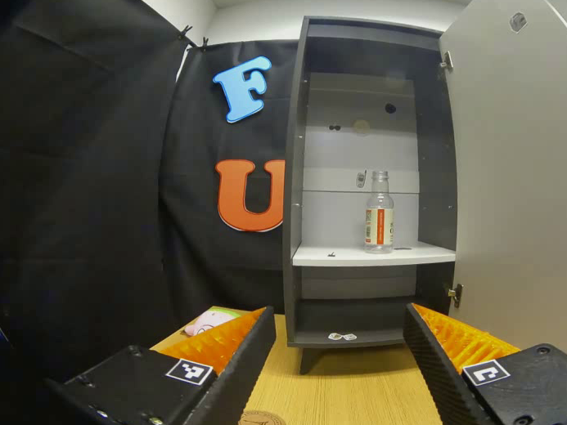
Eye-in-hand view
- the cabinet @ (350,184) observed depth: 72.6 cm.
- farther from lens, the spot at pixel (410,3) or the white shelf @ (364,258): The spot at pixel (410,3).
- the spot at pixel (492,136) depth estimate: 31.0 cm.
